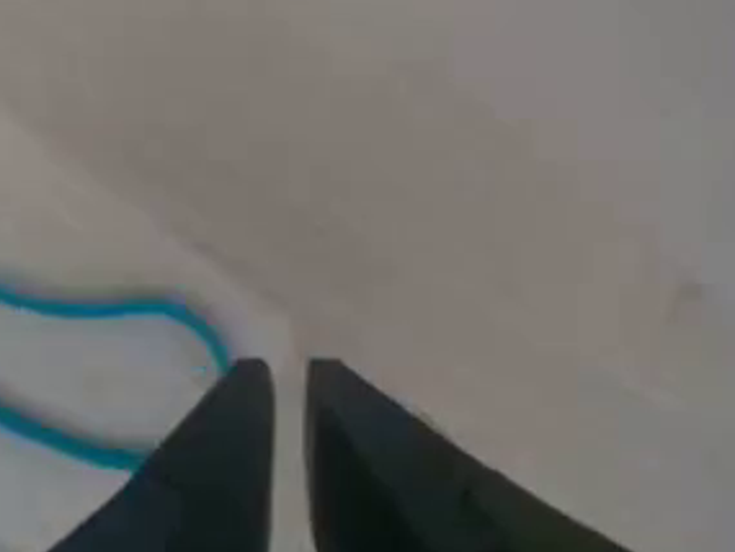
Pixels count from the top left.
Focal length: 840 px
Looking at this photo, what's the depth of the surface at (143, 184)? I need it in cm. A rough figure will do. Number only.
13
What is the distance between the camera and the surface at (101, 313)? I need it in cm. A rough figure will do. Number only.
14
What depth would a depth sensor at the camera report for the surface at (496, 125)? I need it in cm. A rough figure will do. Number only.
14
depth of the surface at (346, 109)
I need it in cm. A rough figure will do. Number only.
14
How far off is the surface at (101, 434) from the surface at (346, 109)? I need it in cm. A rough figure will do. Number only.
7
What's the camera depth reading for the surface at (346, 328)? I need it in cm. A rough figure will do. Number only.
15
